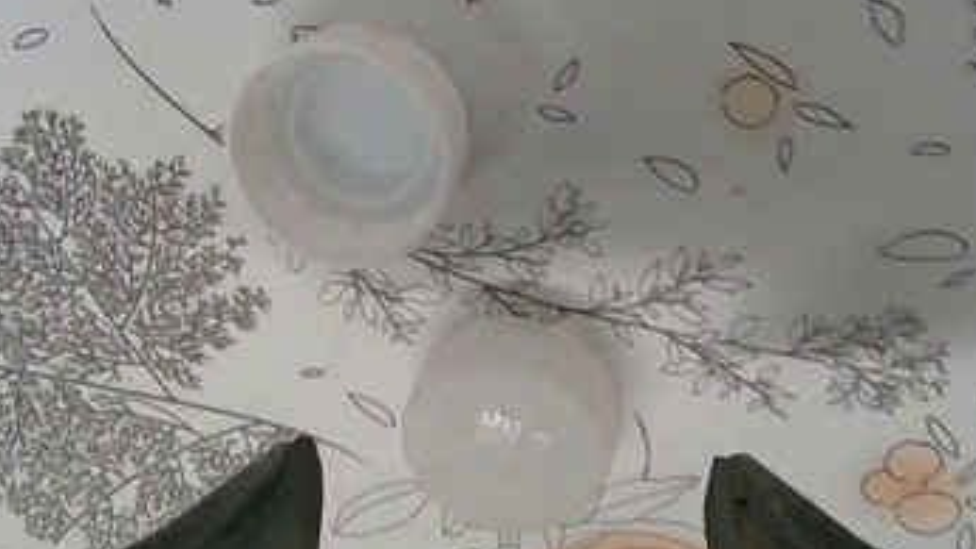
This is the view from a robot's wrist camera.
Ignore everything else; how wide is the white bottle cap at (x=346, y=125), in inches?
That'd be about 1.3in.
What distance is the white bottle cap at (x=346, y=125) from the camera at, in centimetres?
Looks like 15.2cm.
